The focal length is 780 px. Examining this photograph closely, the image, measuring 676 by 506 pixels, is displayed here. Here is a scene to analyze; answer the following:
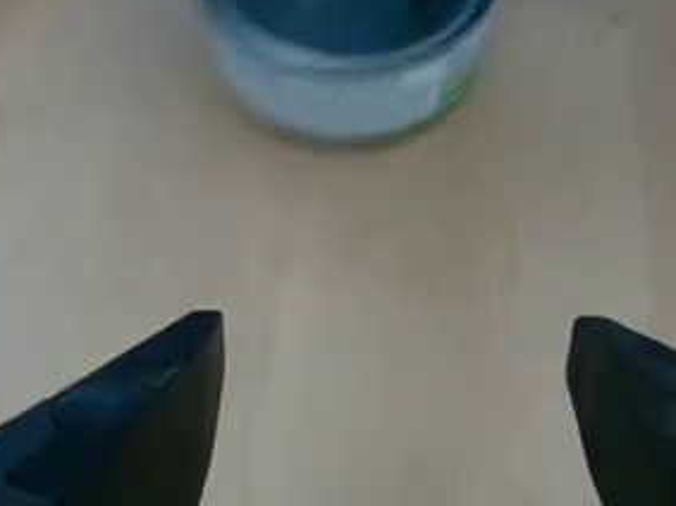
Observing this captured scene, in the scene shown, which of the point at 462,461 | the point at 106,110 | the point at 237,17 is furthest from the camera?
the point at 106,110

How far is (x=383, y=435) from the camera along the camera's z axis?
0.574 feet

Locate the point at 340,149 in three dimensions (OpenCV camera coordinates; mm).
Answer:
(1, -29, 213)

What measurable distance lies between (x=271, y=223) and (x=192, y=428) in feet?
0.37

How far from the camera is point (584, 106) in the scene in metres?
0.22

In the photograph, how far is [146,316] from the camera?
0.19 metres

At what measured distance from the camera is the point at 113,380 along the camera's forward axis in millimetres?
81

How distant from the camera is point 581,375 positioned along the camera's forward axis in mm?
103

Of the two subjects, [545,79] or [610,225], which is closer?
[610,225]

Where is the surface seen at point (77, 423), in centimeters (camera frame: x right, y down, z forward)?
(-2.4, 1.6, 7.1)

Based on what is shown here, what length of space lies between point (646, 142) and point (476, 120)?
4.6 centimetres

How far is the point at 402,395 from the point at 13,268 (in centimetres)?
10.3

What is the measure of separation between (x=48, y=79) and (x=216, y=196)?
68 mm

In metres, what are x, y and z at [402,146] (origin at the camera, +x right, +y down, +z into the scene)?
(0.018, -0.029, 0.213)

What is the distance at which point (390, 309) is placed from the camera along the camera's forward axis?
19.0 centimetres

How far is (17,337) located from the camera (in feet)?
0.61

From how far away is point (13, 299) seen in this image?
192 millimetres

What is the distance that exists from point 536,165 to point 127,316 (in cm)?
11.4

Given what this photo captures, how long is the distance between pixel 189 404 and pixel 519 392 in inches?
4.22

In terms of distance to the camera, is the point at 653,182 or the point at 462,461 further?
the point at 653,182

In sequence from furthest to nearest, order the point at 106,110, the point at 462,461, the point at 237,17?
1. the point at 106,110
2. the point at 237,17
3. the point at 462,461

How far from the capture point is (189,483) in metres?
0.09
